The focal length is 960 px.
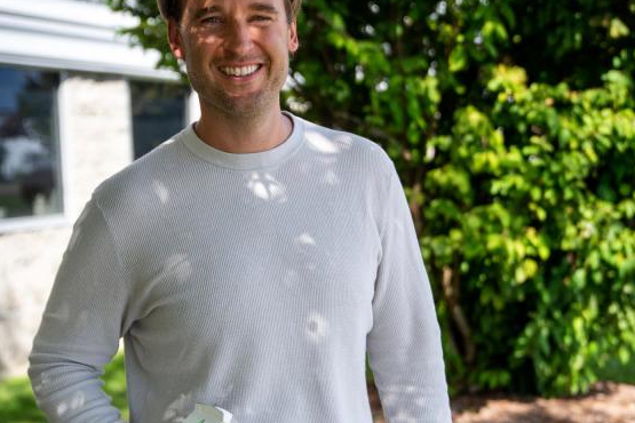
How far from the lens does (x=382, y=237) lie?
2173 millimetres

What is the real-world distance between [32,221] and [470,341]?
172 inches

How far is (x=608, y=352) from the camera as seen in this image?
7.35 meters

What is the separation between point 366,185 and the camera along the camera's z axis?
2.13m

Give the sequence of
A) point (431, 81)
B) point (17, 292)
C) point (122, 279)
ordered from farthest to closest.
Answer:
point (17, 292), point (431, 81), point (122, 279)

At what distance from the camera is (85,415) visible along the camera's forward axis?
201 cm

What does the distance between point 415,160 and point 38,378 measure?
440 cm

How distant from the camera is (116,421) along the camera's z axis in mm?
2030

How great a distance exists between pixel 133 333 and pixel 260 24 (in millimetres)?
709

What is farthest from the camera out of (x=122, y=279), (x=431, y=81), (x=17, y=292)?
(x=17, y=292)

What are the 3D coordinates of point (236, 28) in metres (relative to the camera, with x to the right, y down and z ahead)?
(-0.17, -0.38, 2.05)

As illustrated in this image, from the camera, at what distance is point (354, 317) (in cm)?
205

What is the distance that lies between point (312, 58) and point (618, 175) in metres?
2.07

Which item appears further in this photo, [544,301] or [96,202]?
[544,301]

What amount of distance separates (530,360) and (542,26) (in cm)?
238

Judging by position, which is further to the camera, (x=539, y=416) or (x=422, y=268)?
(x=539, y=416)

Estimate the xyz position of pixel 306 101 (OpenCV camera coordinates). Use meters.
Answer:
(-0.07, -0.73, 6.49)

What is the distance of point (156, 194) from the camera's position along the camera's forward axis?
6.64ft

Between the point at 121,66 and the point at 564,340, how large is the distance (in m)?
5.36

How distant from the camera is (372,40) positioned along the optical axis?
612 centimetres

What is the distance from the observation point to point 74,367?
6.65 ft

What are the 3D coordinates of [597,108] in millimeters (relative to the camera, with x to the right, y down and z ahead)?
(1744, -645, 5931)

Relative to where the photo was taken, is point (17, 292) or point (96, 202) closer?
point (96, 202)
